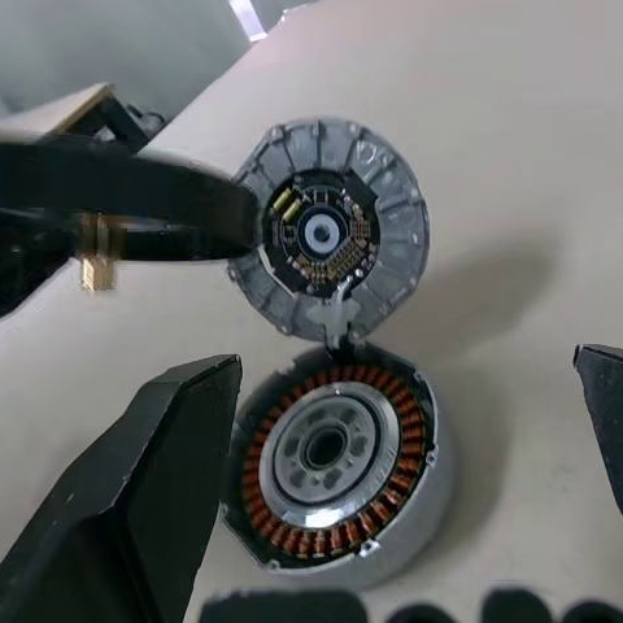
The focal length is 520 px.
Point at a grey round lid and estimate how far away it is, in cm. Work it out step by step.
Location: (339, 258)
Edges: (322, 341), (338, 119)
Size in the image = sqrt((338 - 322)^2 + (341 - 119)^2) = 223 px
Physical size: about 8.9 cm
Depth = focal length * physical size / size in the image = 520 * 8.9 / 223 = 20.8 cm
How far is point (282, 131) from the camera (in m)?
0.207
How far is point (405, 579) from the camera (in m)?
0.169
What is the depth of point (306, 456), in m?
0.189
